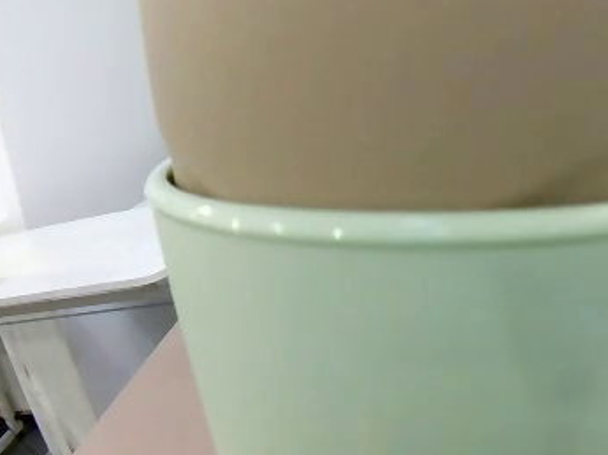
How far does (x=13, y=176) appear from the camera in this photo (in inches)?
74.93

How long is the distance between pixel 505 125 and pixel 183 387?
0.631m

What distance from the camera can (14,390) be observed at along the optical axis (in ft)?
8.142

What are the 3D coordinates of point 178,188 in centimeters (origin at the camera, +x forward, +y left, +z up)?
(7.4, 1.5, 0.5)

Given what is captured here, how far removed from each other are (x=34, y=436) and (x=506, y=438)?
277.4 cm

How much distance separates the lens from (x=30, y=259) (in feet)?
4.679

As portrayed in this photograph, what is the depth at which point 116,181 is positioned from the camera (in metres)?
2.398

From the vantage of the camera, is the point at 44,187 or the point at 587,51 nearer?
the point at 587,51

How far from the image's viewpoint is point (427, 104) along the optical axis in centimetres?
5.5

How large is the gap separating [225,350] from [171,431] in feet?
1.743

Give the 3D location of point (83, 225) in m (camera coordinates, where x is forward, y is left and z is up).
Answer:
(1.669, 0.601, 0.013)

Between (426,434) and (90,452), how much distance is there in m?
0.563

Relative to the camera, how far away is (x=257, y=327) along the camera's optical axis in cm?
6.6

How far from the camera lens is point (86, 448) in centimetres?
55.4

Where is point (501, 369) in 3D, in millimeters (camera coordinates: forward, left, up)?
(58, -19, -14)

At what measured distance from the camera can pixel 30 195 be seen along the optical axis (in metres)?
1.973

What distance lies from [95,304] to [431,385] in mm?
1176

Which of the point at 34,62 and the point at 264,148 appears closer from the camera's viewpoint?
the point at 264,148

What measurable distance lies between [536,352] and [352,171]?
0.025 metres

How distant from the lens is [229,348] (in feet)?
0.232

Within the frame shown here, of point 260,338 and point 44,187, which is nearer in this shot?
point 260,338
